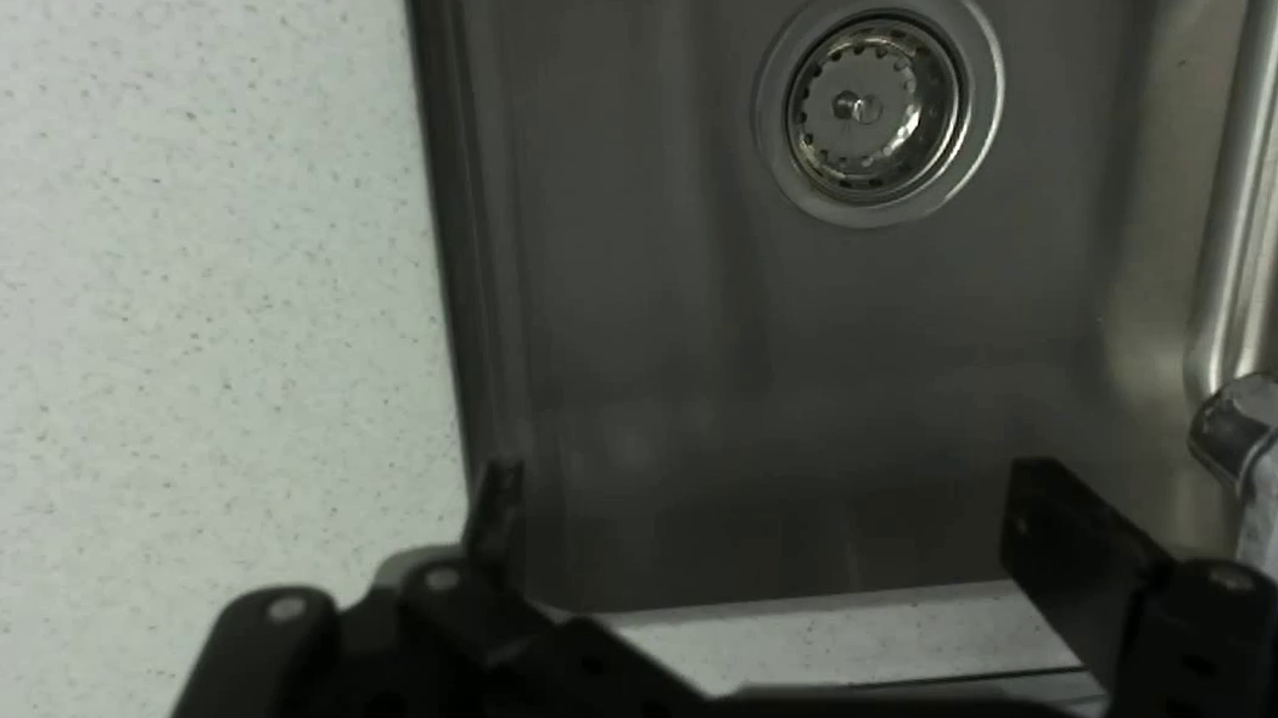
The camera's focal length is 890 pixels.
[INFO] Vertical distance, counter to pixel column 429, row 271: 0.0 in.
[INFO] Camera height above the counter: 10.6 in.
